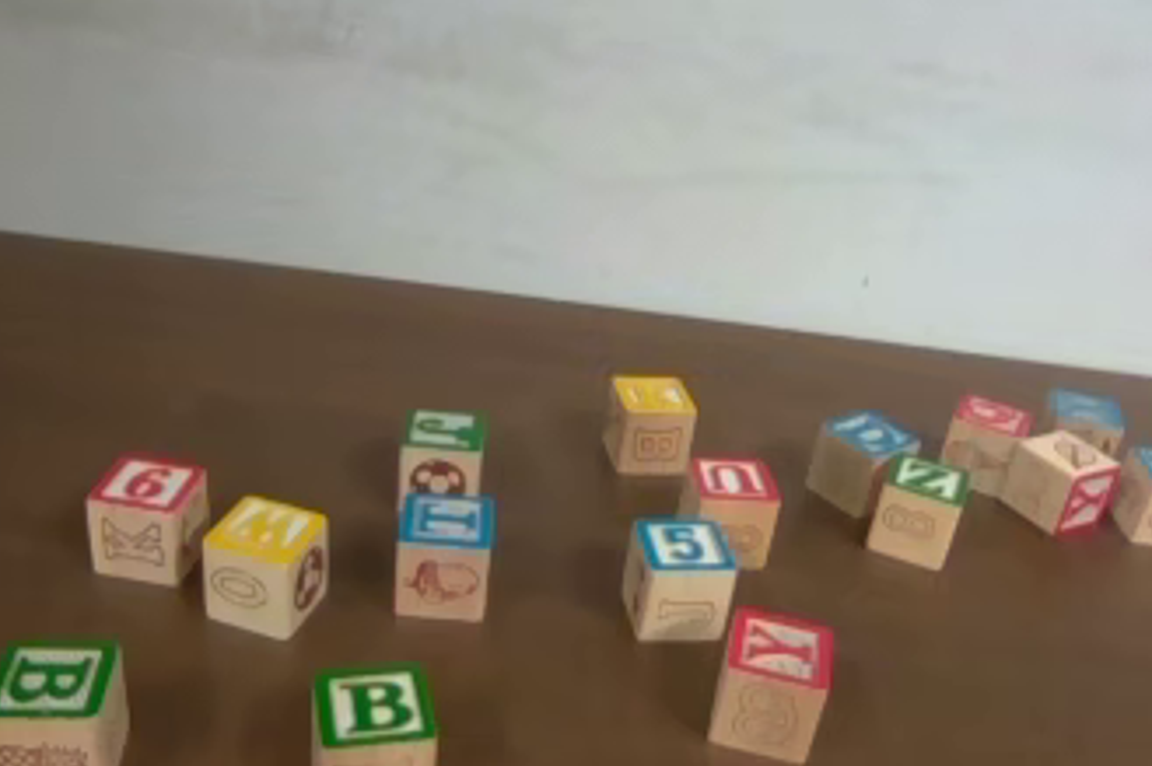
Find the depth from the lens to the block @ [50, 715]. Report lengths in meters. About 0.282 m.
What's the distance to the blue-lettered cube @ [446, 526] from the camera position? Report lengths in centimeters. About 37.1 cm.
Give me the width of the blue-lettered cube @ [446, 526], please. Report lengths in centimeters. About 2.9 cm.
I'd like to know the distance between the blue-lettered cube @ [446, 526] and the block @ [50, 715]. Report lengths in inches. About 5.2 in.
